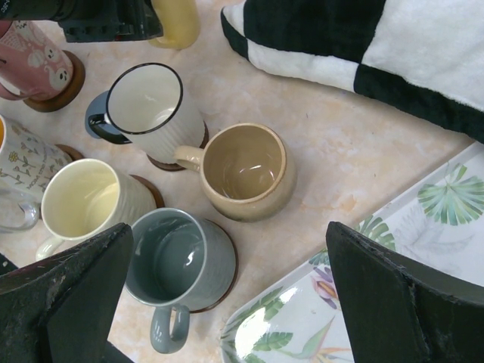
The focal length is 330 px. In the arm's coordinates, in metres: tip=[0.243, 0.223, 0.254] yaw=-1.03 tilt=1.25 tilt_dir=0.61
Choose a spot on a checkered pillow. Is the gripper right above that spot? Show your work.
Checkered pillow: pixel (452, 58)
Where the gripper would land: (272, 279)
Gap right in the picture ≈ 0.178 m
Gap up in the picture ≈ 0.179 m
Picture right, in the arm's axes = (cos(yaw), sin(yaw)) = (cos(-1.03), sin(-1.03)) = (0.515, -0.857)
Picture up, in the arm's axes = (-sin(yaw), cos(yaw)) = (0.857, 0.515)
Move = gap right * picture right + gap up * picture up = 0.178 * (0.515, -0.857) + 0.179 * (0.857, 0.515) = (0.245, -0.060) m
Goal = tip + move = (0.243, 0.223) + (0.245, -0.060) = (0.488, 0.163) m
Distance to move = sqrt(0.245^2 + (-0.060)^2) = 0.252 m
Lined up (within 0.02 m)? 0.252 >= 0.02, so no
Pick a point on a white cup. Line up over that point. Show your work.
White cup: pixel (96, 198)
Where the gripper would land: (272, 279)
Gap right in the picture ≈ -0.219 m
Gap up in the picture ≈ 0.100 m
Picture right, in the arm's axes = (cos(yaw), sin(yaw)) = (cos(-1.03), sin(-1.03)) = (0.515, -0.857)
Picture up, in the arm's axes = (-sin(yaw), cos(yaw)) = (0.857, 0.515)
Move = gap right * picture right + gap up * picture up = -0.219 * (0.515, -0.857) + 0.100 * (0.857, 0.515) = (-0.027, 0.239) m
Goal = tip + move = (0.243, 0.223) + (-0.027, 0.239) = (0.216, 0.462) m
Distance to move = sqrt((-0.027)^2 + 0.239^2) = 0.241 m
Already lined up (within 0.02 m)? 0.241 >= 0.02, so no
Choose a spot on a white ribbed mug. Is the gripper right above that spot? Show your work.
White ribbed mug: pixel (151, 113)
Where the gripper would land: (272, 279)
Gap right in the picture ≈ -0.137 m
Gap up in the picture ≈ 0.195 m
Picture right, in the arm's axes = (cos(yaw), sin(yaw)) = (cos(-1.03), sin(-1.03)) = (0.515, -0.857)
Picture up, in the arm's axes = (-sin(yaw), cos(yaw)) = (0.857, 0.515)
Move = gap right * picture right + gap up * picture up = -0.137 * (0.515, -0.857) + 0.195 * (0.857, 0.515) = (0.097, 0.218) m
Goal = tip + move = (0.243, 0.223) + (0.097, 0.218) = (0.340, 0.441) m
Distance to move = sqrt(0.097^2 + 0.218^2) = 0.239 m
Lined up (within 0.02 m)? 0.239 >= 0.02, so no
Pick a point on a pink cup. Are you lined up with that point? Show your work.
Pink cup: pixel (17, 54)
Where the gripper would land: (272, 279)
Gap right in the picture ≈ -0.308 m
Gap up in the picture ≈ 0.270 m
Picture right, in the arm's axes = (cos(yaw), sin(yaw)) = (cos(-1.03), sin(-1.03)) = (0.515, -0.857)
Picture up, in the arm's axes = (-sin(yaw), cos(yaw)) = (0.857, 0.515)
Move = gap right * picture right + gap up * picture up = -0.308 * (0.515, -0.857) + 0.270 * (0.857, 0.515) = (0.073, 0.403) m
Goal = tip + move = (0.243, 0.223) + (0.073, 0.403) = (0.316, 0.626) m
Distance to move = sqrt(0.073^2 + 0.403^2) = 0.410 m
Lined up (within 0.02 m)? 0.410 >= 0.02, so no
